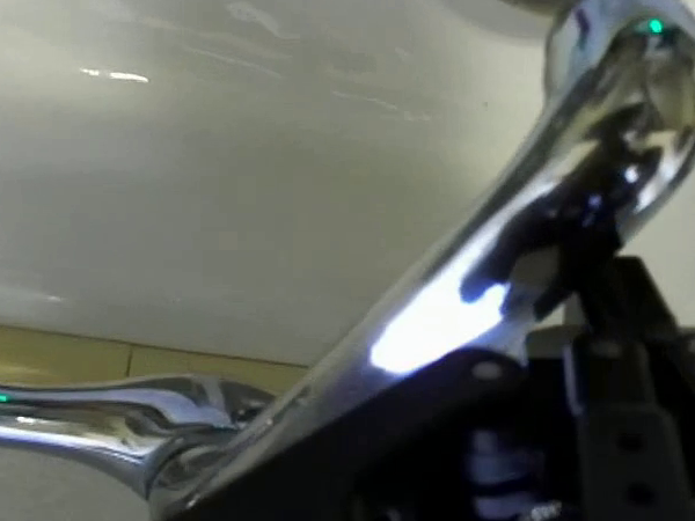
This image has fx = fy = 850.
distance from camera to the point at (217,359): 39.4 cm
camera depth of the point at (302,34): 47.7 cm
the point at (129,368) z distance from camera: 37.5 cm
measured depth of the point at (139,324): 38.8 cm
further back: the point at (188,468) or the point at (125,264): the point at (125,264)
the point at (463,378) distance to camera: 11.6 cm
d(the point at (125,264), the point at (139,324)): 2.8 cm
